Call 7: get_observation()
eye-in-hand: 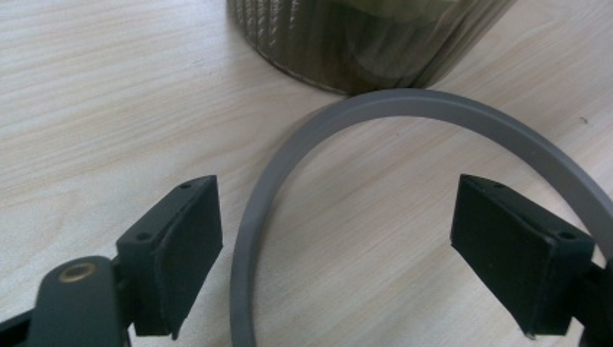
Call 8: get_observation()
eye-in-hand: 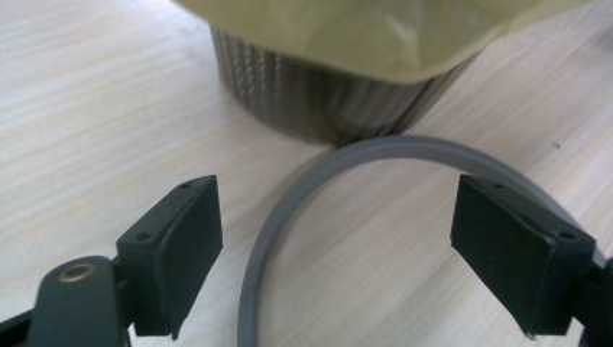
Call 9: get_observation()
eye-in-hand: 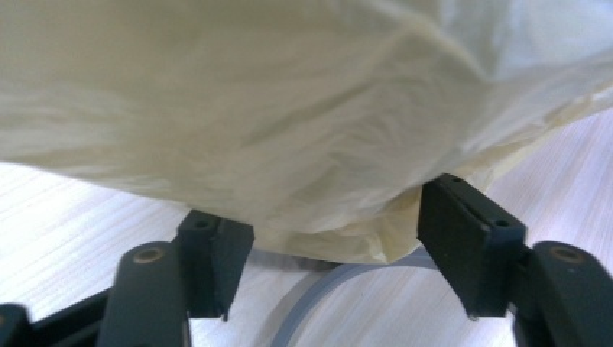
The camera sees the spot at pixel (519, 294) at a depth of 0.068 metres.
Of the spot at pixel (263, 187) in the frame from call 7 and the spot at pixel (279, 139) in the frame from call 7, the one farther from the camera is the spot at pixel (279, 139) in the frame from call 7.
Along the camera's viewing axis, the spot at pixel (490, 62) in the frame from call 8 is 0.273 metres out.
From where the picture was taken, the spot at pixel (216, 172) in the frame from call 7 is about 0.152 metres away.
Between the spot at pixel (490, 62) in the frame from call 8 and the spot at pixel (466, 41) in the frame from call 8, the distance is 0.201 metres.
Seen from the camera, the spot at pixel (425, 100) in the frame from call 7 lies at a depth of 0.182 metres.
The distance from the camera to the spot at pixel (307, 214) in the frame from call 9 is 0.080 metres.
